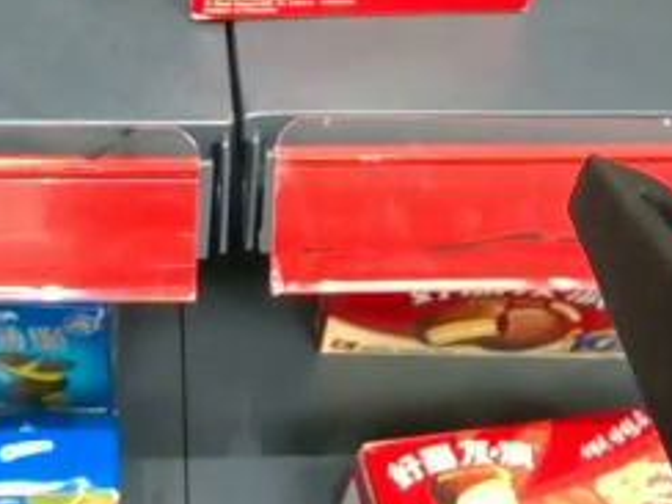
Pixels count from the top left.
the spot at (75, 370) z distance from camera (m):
0.56
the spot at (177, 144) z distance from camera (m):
0.22
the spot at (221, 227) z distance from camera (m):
0.24
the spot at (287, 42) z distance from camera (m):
0.25
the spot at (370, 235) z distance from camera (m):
0.24
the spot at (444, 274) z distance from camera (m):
0.25
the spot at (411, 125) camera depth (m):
0.23
